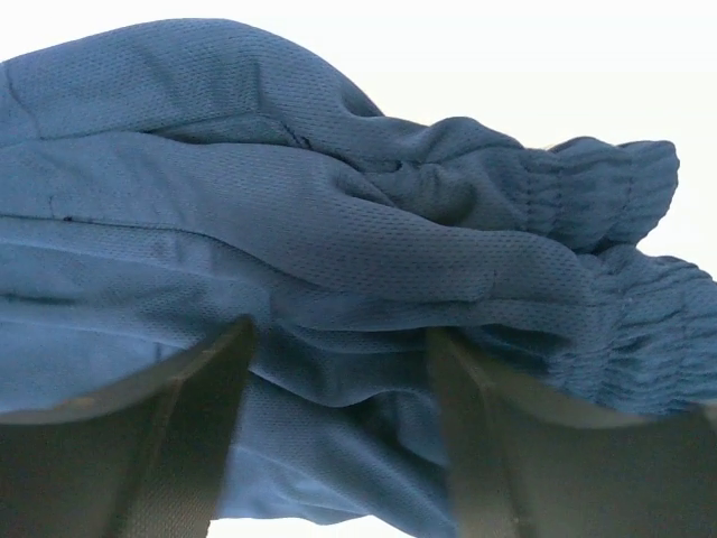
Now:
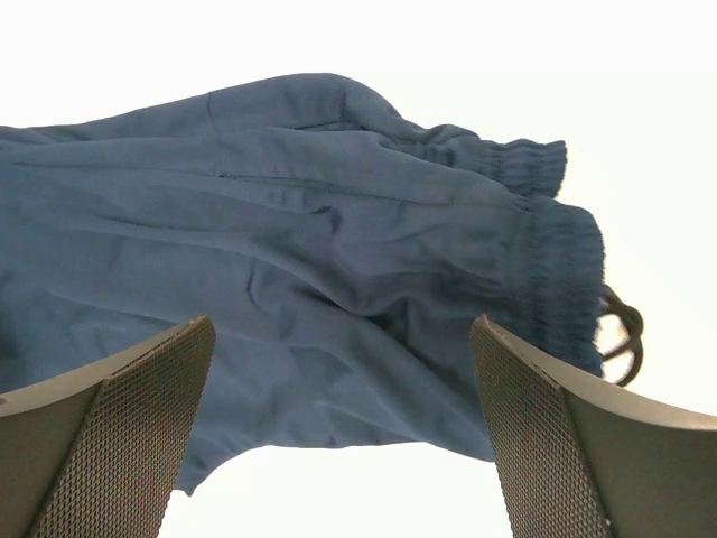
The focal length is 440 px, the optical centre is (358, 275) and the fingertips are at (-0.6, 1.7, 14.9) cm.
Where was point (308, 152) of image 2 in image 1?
[204, 193]
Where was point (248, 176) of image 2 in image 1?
[112, 219]
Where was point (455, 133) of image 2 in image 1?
[475, 144]
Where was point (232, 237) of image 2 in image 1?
[113, 312]
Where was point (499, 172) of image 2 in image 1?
[558, 215]
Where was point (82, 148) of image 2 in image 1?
out of view
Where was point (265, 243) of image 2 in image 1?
[169, 318]
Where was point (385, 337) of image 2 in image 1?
[365, 440]
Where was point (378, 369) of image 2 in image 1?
[359, 482]
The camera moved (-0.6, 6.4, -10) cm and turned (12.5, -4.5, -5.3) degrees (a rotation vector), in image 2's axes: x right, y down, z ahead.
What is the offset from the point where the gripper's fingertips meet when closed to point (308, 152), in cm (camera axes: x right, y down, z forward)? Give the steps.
Same point in image 1: (204, 193)
Lens distortion: small
Without the rotation = (204, 193) rotated by (-12.5, 4.5, 5.3) degrees = (248, 279)
Disparity in y = 279 - 152 = 127 px
Pixels from centre = 279 - 275 = 4 px
Depth = (focal length · move down - pixels from centre · move ahead) / disparity = (440 · 6.4 - 4 · (-10)) / 127 = (2816 - (-40)) / 127 = 2856 / 127 = 22.5 cm
Right of the camera = (x - centre x) · depth / focal length = (308 - 358) · 22.5 / 440 = -2.6 cm
Down from the camera = (y - centre y) · depth / focal length = (152 - 275) · 22.5 / 440 = -6.3 cm
From the fingertips = (right, down, depth) - fingertips = (-2.6, -6.3, 22.5) - (-0.6, 1.7, 14.9) = (-2.0, -8.0, 7.6) cm
Between the fingers? no
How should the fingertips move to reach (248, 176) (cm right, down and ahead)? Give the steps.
Same point in image 1: (112, 219)
Lens distortion: small
Without the rotation = (112, 219) rotated by (-12.5, 4.5, 5.3) degrees = (159, 296)
Disparity in y = 296 - 176 = 120 px
Pixels from centre = 296 - 275 = 21 px
Depth = (focal length · move down - pixels from centre · move ahead) / disparity = (440 · 6.4 - 21 · (-10)) / 120 = (2816 - (-210)) / 120 = 3026 / 120 = 25.2 cm
Right of the camera = (x - centre x) · depth / focal length = (248 - 358) · 25.2 / 440 = -6.3 cm
Down from the camera = (y - centre y) · depth / focal length = (176 - 275) · 25.2 / 440 = -5.7 cm
From the fingertips = (right, down, depth) - fingertips = (-6.3, -5.7, 25.2) - (-0.6, 1.7, 14.9) = (-5.7, -7.4, 10.3) cm
Between the fingers? no
